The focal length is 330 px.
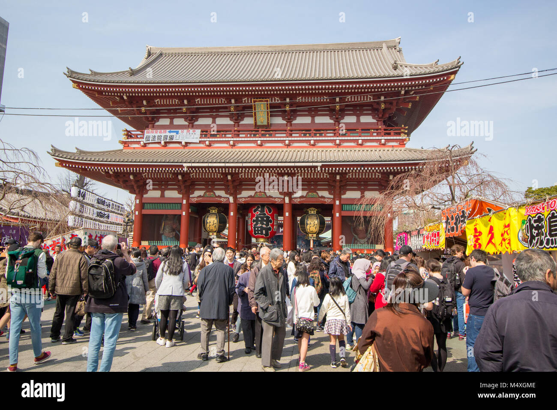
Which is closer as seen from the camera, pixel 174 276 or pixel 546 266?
pixel 546 266

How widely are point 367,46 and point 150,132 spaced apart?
15.5 m

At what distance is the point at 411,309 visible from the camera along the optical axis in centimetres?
286

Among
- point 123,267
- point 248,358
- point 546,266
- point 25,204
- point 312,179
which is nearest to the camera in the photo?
point 546,266

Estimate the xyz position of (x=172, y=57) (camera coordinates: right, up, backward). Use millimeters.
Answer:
(-7655, 10581, -23578)

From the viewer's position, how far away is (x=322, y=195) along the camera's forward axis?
53.2 ft

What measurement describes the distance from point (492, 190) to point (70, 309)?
13.3m

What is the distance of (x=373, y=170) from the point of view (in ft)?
47.6

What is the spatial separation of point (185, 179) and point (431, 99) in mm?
13147

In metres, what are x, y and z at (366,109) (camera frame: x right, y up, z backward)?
(4.50, 4.87, -16.75)

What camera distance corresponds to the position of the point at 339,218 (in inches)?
614

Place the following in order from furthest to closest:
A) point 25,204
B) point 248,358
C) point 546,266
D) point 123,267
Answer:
1. point 25,204
2. point 248,358
3. point 123,267
4. point 546,266

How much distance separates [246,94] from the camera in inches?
651

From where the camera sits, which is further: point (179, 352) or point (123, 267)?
point (179, 352)

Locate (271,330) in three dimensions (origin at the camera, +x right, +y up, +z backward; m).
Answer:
(-0.12, -1.95, -5.10)

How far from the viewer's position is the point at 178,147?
17.2 m

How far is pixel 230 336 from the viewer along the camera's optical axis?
7.36 m

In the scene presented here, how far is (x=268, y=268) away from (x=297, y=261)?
330 centimetres

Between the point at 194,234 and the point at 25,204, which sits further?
the point at 194,234

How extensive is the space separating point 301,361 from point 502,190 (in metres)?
10.5

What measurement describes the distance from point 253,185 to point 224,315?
11.5 m

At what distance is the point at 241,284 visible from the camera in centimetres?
644

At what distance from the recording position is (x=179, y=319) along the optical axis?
696cm
